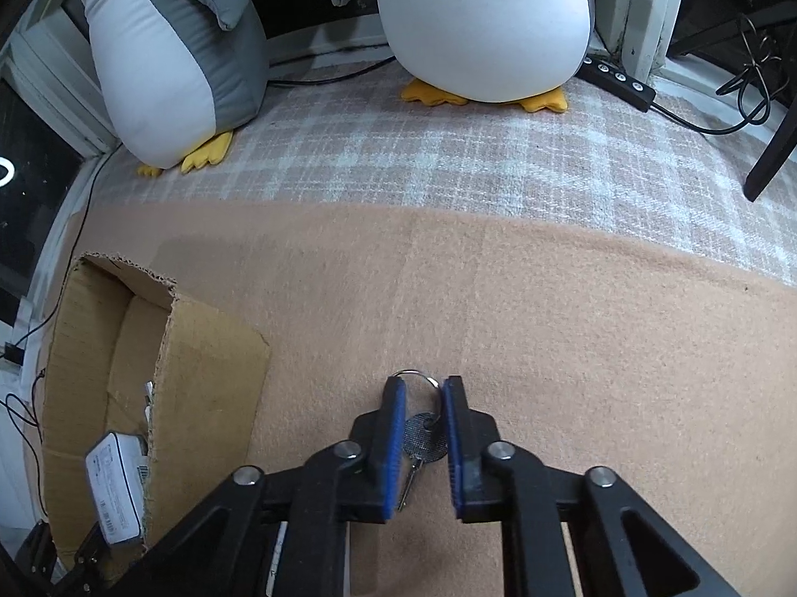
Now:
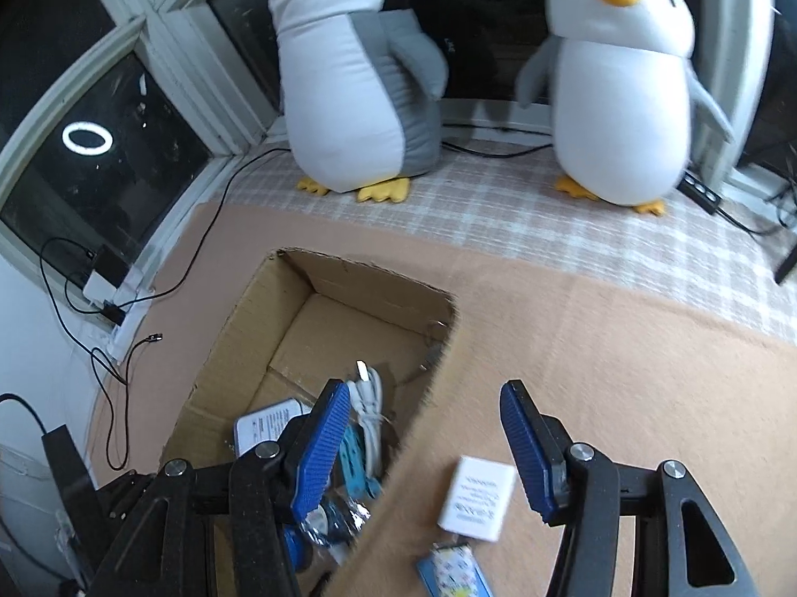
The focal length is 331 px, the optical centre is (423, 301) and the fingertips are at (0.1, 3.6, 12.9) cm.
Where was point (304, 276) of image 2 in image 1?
[116, 279]
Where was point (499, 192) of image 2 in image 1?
[328, 120]
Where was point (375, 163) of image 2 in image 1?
[187, 125]
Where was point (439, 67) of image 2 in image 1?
out of view
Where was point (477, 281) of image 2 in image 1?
[284, 246]
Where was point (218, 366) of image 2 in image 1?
[57, 402]
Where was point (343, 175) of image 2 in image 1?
[161, 147]
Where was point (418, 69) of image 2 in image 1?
[211, 1]
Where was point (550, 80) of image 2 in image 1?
out of view
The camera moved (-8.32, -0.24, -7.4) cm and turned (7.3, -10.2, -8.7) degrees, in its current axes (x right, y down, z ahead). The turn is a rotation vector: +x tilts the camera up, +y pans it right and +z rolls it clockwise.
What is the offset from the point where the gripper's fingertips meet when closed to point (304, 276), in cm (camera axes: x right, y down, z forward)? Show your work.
Match in image 1: (116, 279)
Lens distortion: too large to triangulate
Depth by eye ≈ 27.3 cm
Right of the camera ≈ -10.3 cm
Down from the camera ≈ -2.1 cm
Offset = (right, down, depth) − fingertips = (-10.3, -2.1, 27.3) − (0.1, 3.6, 12.9) = (-10.4, -5.7, 14.4) cm
Is that point where the fingertips would close? no
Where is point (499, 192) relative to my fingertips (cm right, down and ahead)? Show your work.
Match in image 1: (328, 120)
Lens distortion: too large to triangulate
Depth by eye ≈ 29.6 cm
Right of the camera ≈ 7.2 cm
Down from the camera ≈ -10.4 cm
Offset = (right, down, depth) − fingertips = (7.2, -10.4, 29.6) − (0.1, 3.6, 12.9) = (7.1, -14.0, 16.7) cm
Is that point where the fingertips would close? no
